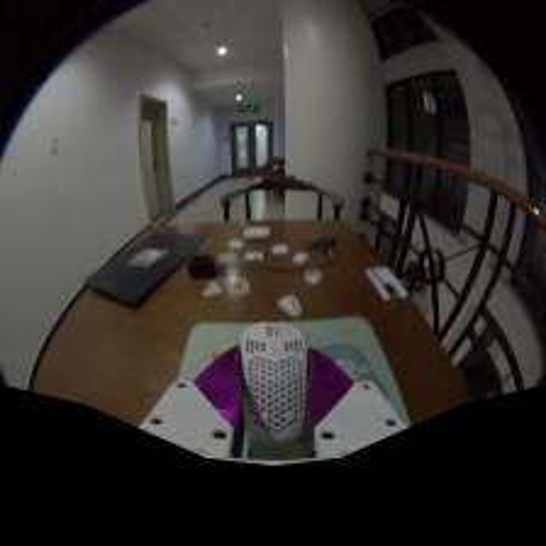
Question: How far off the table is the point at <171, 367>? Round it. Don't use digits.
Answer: zero centimetres

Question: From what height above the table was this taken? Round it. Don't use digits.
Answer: twenty-three centimetres

